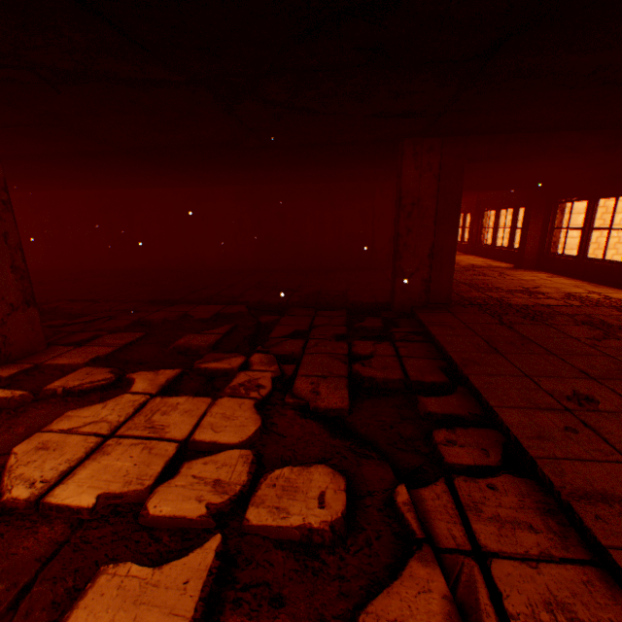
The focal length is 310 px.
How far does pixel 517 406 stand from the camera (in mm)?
2416

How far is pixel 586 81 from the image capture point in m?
2.90

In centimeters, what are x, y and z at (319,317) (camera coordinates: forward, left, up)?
(522, -14, -11)

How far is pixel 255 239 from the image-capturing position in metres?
10.4

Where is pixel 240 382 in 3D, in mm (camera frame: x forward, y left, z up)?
(2916, 661, -670)

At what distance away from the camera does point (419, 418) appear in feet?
8.34

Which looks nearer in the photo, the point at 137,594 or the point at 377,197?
the point at 137,594

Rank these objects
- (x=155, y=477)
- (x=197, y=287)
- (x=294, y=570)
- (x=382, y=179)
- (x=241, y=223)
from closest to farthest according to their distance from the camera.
1. (x=294, y=570)
2. (x=155, y=477)
3. (x=197, y=287)
4. (x=382, y=179)
5. (x=241, y=223)

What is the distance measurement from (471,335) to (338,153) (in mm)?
3894

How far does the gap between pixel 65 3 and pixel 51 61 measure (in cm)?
103

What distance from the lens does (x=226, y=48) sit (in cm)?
207

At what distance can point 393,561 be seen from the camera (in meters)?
1.43

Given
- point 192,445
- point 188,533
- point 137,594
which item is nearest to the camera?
point 137,594

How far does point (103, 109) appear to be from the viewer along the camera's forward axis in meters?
3.61

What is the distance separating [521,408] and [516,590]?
141 cm

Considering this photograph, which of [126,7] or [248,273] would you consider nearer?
[126,7]

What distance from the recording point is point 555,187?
8.90 m

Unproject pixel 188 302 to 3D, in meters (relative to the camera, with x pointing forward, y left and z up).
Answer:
(6.09, 2.41, 0.16)

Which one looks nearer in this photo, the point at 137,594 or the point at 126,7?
the point at 137,594

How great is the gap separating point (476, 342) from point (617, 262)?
593 cm

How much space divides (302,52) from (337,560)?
3.35 meters

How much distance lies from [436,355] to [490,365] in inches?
23.9

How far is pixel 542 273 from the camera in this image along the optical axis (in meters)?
8.81
